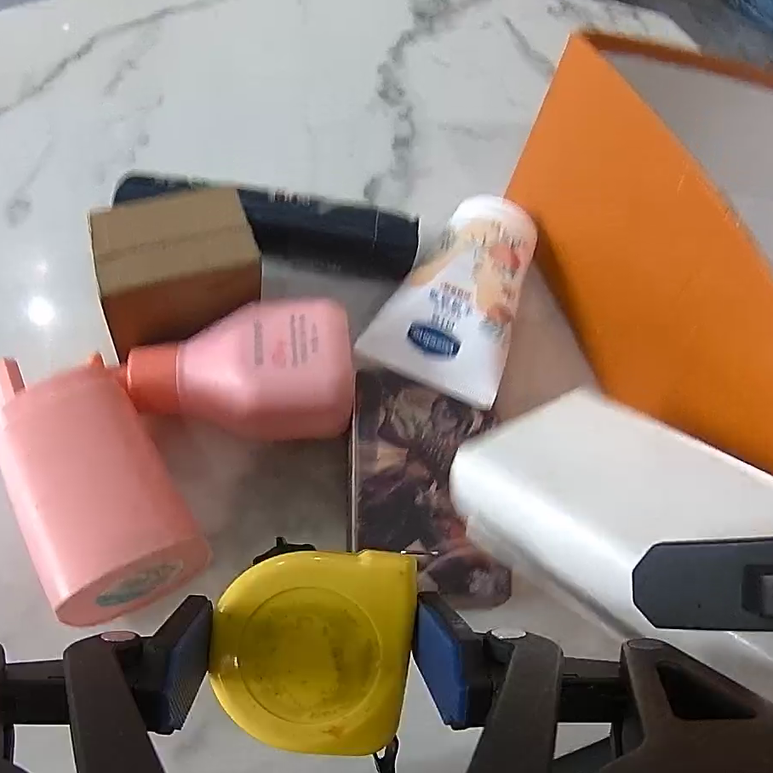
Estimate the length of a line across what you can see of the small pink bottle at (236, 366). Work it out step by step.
Physical size ≈ 4.5 cm
Endpoints: (234, 312), (240, 437)
Apparent size = sqrt((240 - 234)^2 + (437 - 312)^2) = 125 px
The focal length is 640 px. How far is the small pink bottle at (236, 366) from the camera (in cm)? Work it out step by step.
Depth = focal length * physical size / apparent size = 640 * 4.5 / 125 = 23.0 cm
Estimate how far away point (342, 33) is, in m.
0.38
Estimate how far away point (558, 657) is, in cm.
9.4
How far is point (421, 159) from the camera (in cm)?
32.3
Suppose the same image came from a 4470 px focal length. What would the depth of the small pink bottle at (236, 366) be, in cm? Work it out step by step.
Depth = focal length * physical size / apparent size = 4470 * 4.5 / 125 = 160.9 cm
